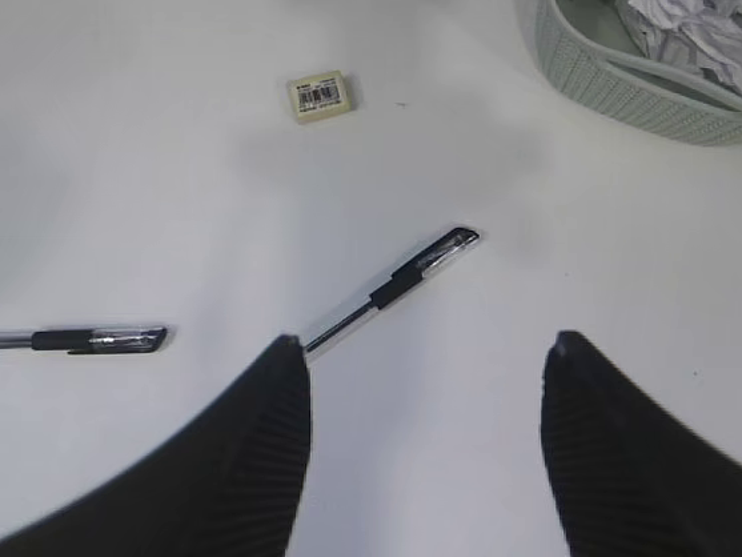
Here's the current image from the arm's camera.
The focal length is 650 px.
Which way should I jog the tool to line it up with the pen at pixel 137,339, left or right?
left
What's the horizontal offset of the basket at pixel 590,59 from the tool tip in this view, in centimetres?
right by 8.1 centimetres
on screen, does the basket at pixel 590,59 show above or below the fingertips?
above
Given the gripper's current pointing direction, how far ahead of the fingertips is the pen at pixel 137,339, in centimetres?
19.3 centimetres
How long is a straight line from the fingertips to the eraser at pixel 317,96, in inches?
10.8 inches
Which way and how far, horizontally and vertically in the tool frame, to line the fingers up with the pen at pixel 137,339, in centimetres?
left by 14.7 centimetres, down by 13.0 centimetres
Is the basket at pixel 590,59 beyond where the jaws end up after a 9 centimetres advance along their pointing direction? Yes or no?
yes
